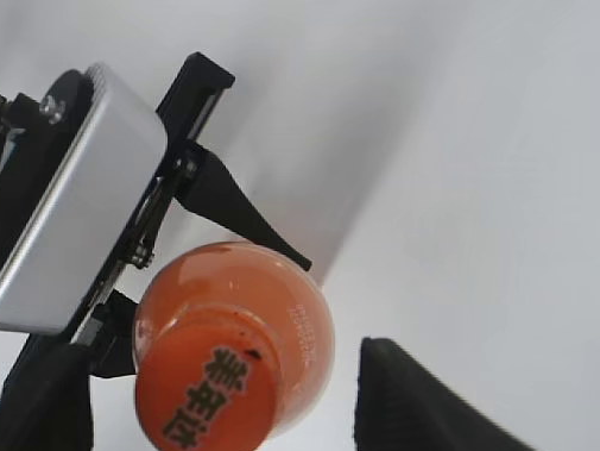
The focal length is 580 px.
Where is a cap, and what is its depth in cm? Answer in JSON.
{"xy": [207, 389], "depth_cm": 11.5}
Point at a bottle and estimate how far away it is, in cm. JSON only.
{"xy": [235, 338], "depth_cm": 11.6}
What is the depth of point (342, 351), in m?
0.343
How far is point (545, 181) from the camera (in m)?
0.325
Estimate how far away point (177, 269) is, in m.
0.172
